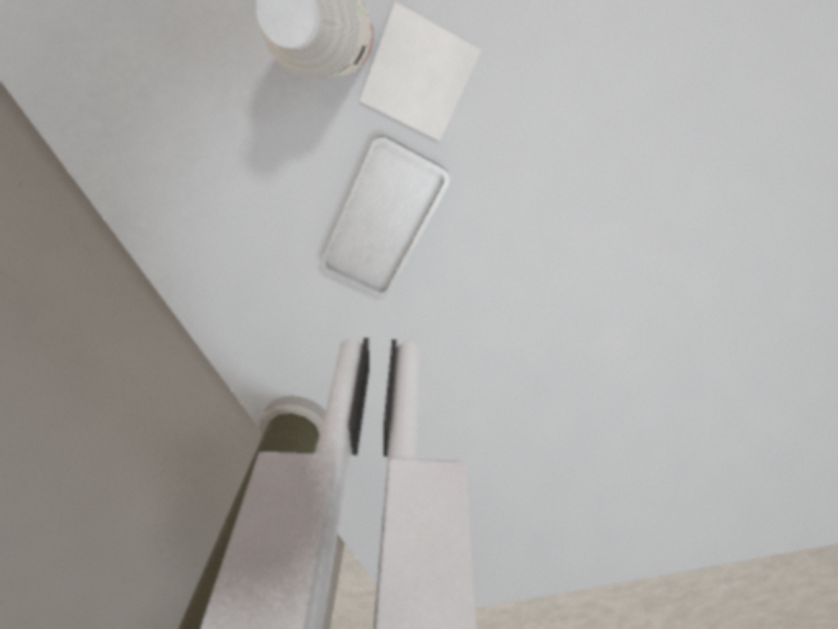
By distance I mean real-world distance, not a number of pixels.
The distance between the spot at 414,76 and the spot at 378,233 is 0.145 metres.
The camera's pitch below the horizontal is 60 deg.
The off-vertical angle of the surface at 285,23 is 90 deg.
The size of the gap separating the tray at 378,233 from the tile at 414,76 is 0.017 metres.
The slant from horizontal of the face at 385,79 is 0 deg.
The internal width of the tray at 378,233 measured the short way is 0.070 metres.
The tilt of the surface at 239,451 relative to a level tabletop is 90 deg.
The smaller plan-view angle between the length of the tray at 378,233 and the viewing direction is 26 deg.
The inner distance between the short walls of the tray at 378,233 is 0.139 metres.
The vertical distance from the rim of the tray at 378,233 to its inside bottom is 0.010 metres.
